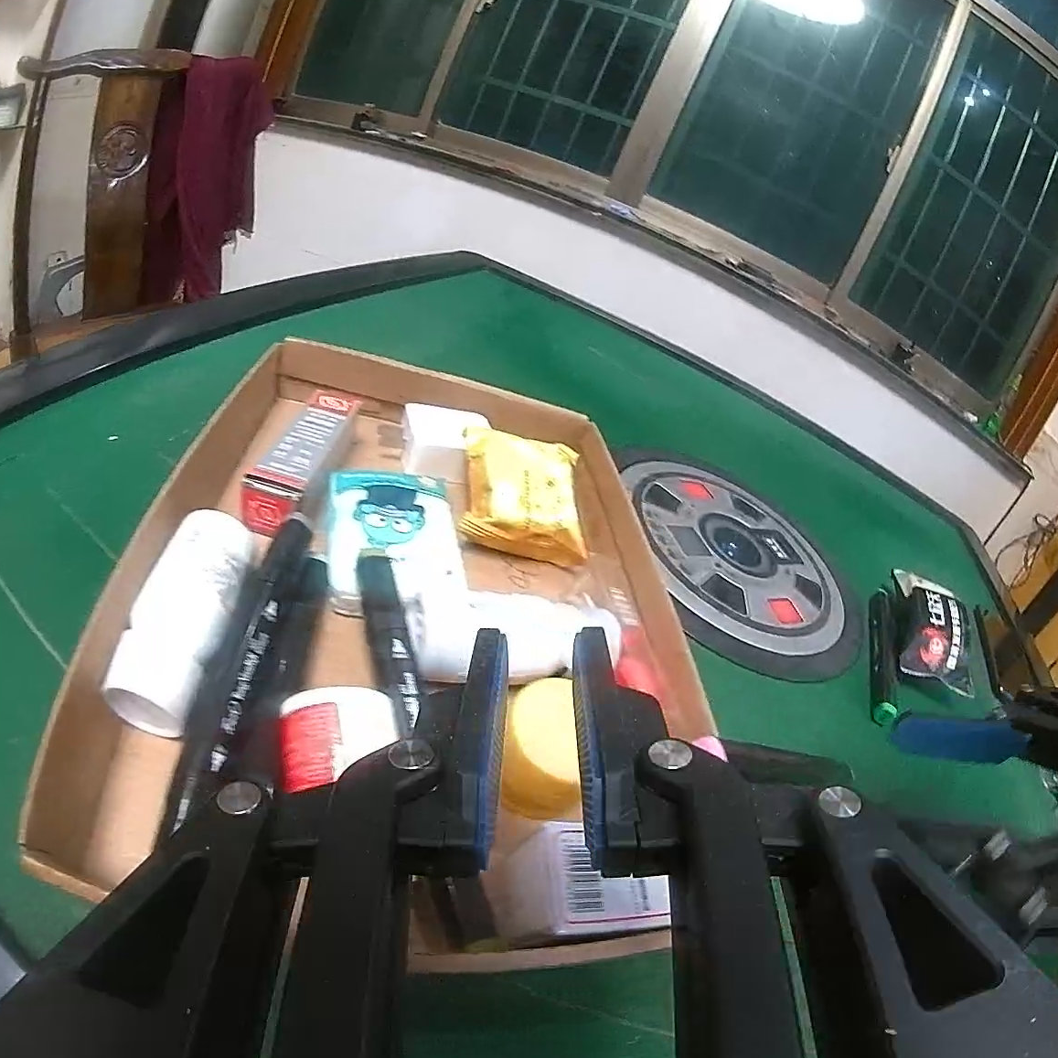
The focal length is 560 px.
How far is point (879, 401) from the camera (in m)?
1.220
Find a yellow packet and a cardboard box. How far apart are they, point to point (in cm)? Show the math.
Yellow packet: at (523, 506), depth ≈ 25.5 cm
Cardboard box: at (97, 786), depth ≈ 10.9 cm
Difference in the image plane ≈ 14.4 cm
Depth difference = 25.5 − 10.9 = 14.6 cm
Straight-line distance = √(difference in the image plane² + depth difference²) = √(14.4² + 14.6²) = 20.5 cm
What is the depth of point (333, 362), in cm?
30.4
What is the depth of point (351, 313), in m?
0.451
